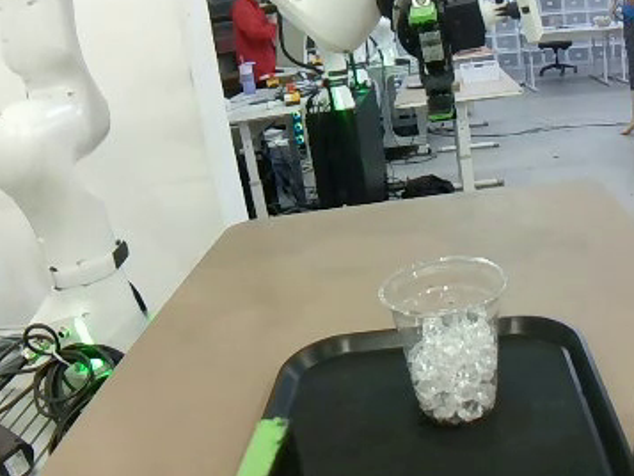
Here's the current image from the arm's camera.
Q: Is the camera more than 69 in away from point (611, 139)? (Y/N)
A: Y
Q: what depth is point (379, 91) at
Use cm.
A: About 363.4 cm from the camera.
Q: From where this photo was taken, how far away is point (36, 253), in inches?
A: 88.4 in or so.
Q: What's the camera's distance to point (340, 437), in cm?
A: Roughly 45.6 cm.
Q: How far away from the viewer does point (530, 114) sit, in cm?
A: Its depth is about 526.9 cm.
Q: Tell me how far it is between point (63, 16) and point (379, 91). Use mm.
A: The distance is about 2998 mm.
